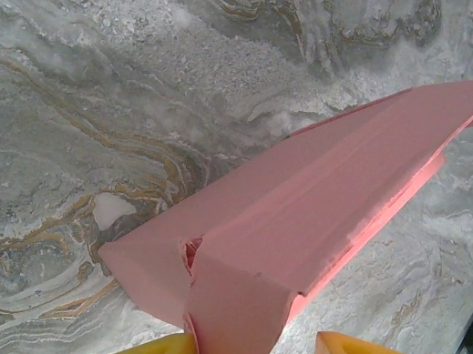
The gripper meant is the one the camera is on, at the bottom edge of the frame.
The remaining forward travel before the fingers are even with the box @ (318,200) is 2.2 centimetres.
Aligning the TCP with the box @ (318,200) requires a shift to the right.
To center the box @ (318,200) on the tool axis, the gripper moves 1.7 centimetres to the right and 3.4 centimetres up.
